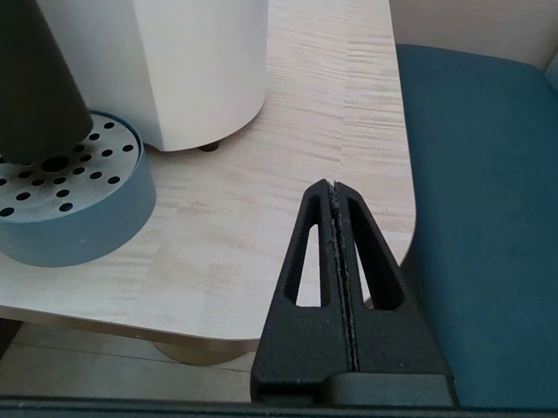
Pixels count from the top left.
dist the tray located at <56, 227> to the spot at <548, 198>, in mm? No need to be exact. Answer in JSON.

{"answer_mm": 798}

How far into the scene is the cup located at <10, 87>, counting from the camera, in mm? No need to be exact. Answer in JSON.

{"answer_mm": 212}

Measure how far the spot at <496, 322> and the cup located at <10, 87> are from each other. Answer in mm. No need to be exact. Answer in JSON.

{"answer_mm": 613}

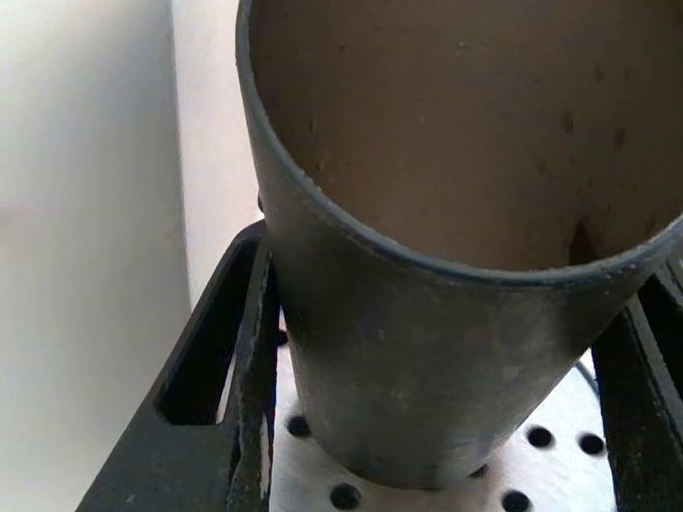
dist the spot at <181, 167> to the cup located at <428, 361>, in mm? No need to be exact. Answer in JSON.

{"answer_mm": 69}

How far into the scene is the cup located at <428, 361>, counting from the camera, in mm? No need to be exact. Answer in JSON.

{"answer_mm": 111}

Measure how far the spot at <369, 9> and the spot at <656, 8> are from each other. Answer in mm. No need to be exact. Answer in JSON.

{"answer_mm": 62}

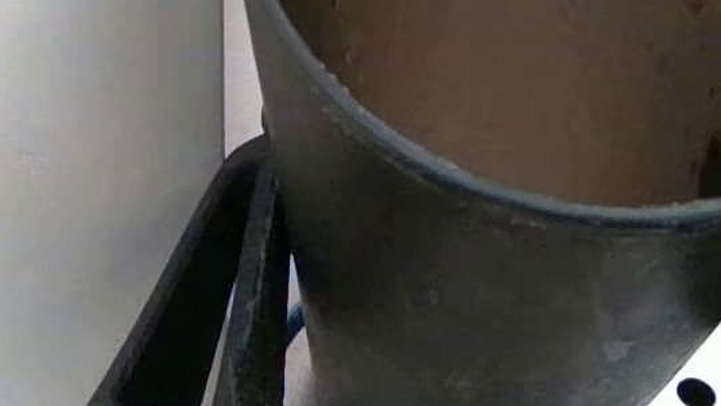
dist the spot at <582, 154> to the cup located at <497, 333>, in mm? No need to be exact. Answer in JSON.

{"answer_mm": 84}

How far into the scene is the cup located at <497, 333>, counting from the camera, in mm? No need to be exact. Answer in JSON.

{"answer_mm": 110}

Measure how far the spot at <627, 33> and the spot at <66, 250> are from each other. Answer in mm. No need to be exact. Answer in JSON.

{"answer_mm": 105}

